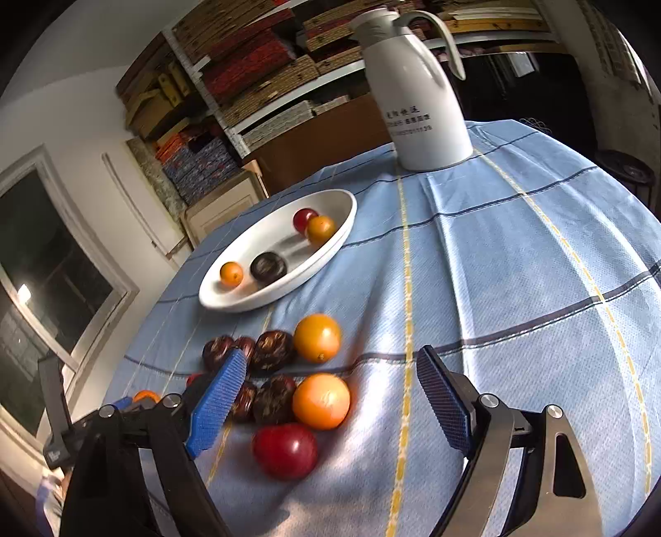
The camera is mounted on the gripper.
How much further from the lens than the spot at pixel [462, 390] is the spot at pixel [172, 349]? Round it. The spot at pixel [172, 349] sits 26 centimeters further back.
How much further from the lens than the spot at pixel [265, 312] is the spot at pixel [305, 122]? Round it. The spot at pixel [305, 122] sits 76 centimeters further back.
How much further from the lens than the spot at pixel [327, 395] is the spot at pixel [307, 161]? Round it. The spot at pixel [307, 161] sits 102 centimeters further back.
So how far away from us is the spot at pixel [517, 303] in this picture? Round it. 15 centimeters, roughly.
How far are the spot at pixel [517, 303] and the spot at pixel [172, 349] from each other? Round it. About 44 centimeters apart.
